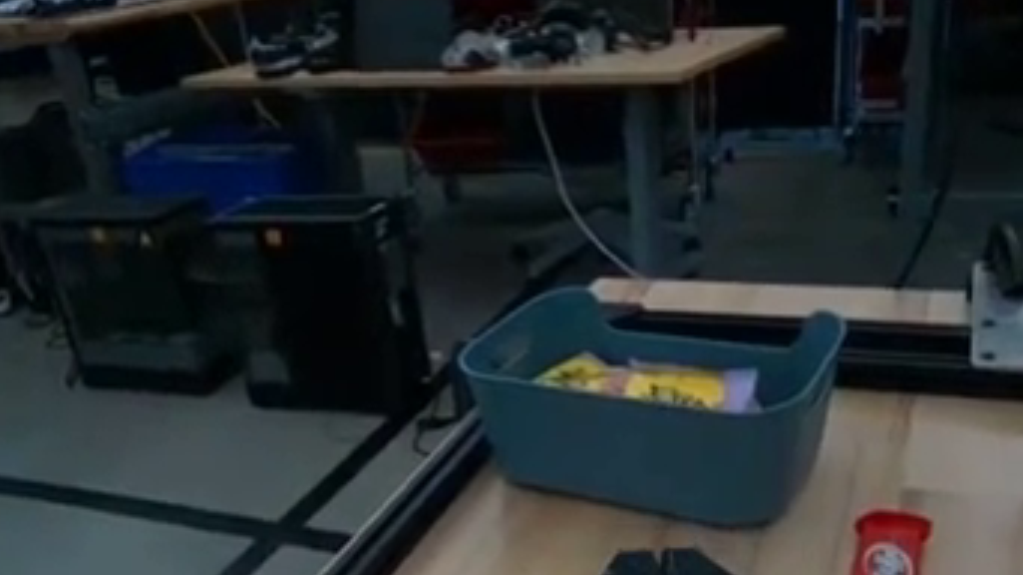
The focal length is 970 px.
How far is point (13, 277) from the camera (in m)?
3.52
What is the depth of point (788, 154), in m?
4.17
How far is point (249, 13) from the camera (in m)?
3.63
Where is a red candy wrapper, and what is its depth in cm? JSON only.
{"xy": [892, 534], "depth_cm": 47.7}
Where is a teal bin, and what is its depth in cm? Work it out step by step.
Pixel: (659, 459)
Edge pixels: (473, 389), (824, 424)
Size in the image = √((824 − 473)² + (424 − 389)²) = 353 px
Actual size ≈ 19.3 cm
Distance = focal length × actual size ÷ size in the image = 970 × 19.3 ÷ 353 = 53.0 cm
